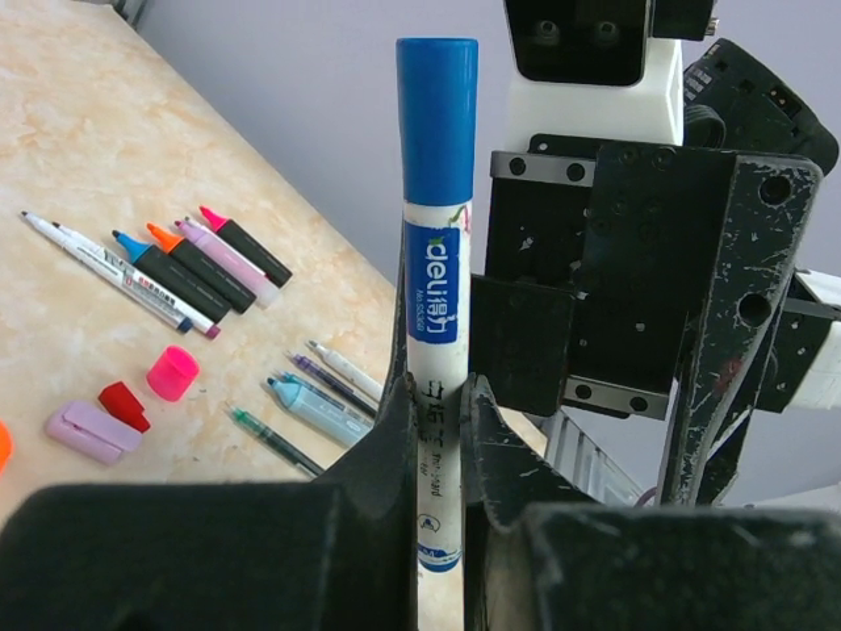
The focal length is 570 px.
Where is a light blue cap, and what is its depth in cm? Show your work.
Pixel: (438, 59)
Edge pixels: (437, 38), (437, 205)
Span in pixels = 205 - 38 = 167 px
True span: about 3.0 cm
Distance = focal length * true span / span in pixels = 570 * 3.0 / 167 = 10.2 cm
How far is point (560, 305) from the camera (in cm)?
19.1
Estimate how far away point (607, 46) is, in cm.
16.9
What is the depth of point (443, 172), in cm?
11.1
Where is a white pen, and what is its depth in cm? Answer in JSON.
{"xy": [113, 275], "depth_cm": 39.6}
